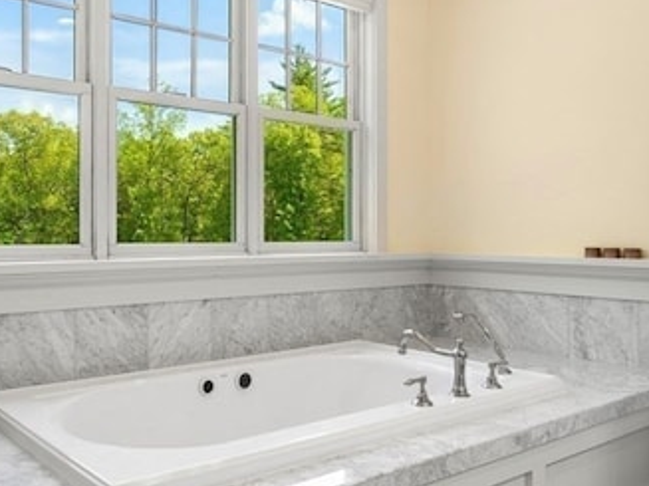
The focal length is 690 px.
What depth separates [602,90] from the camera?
10.1ft

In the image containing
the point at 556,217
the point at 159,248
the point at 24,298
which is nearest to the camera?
the point at 24,298

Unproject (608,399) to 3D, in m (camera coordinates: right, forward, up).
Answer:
(0.94, 2.42, -0.52)

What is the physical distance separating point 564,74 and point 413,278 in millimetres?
1190

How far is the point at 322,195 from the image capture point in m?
3.41

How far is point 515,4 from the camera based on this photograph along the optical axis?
133 inches

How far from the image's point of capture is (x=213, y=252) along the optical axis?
2909 mm

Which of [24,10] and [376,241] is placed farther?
[376,241]

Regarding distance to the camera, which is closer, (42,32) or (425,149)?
(42,32)

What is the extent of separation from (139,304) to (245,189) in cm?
73

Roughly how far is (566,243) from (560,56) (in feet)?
2.74

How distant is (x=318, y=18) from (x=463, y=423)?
212 cm

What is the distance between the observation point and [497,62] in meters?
3.45

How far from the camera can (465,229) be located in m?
3.60

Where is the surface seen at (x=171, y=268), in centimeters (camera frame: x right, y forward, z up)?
(-59, 261, -10)

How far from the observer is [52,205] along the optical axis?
8.06 ft

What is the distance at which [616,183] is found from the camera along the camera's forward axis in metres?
3.05

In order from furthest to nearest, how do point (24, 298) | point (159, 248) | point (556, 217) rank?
point (556, 217), point (159, 248), point (24, 298)

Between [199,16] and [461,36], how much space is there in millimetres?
1419

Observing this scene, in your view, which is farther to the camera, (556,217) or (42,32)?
(556,217)

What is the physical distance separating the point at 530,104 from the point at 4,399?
258cm

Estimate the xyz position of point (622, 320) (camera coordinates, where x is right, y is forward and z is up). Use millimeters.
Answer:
(1218, 3003, -321)

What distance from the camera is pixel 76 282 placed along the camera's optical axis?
7.77 feet
